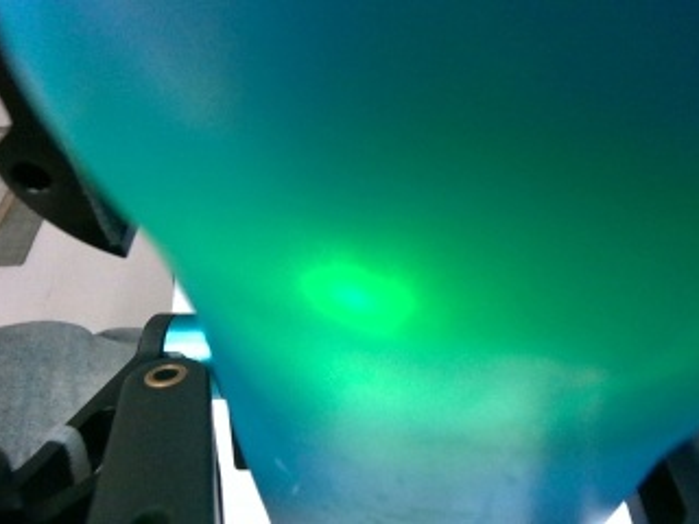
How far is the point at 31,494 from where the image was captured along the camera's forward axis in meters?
0.062

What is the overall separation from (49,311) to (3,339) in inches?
30.32

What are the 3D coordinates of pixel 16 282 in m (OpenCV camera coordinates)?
(-0.729, 0.045, 1.027)

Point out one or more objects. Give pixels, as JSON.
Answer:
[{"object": "bottle", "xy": [433, 219]}]

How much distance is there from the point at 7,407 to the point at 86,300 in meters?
0.795

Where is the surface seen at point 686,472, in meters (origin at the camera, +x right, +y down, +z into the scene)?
(0.043, 0.027, 0.060)

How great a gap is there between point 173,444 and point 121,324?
1.010 m

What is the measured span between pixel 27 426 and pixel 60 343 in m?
0.060

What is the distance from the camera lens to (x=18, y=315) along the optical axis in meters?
0.973

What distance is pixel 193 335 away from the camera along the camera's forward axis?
0.088 m

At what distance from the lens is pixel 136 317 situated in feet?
3.193

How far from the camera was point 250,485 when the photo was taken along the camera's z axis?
0.216 meters

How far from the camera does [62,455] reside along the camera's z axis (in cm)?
6.9

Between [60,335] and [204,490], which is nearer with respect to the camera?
[204,490]

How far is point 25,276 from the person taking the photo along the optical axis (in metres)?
1.039

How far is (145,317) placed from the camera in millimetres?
974

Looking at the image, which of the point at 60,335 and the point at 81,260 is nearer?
the point at 60,335
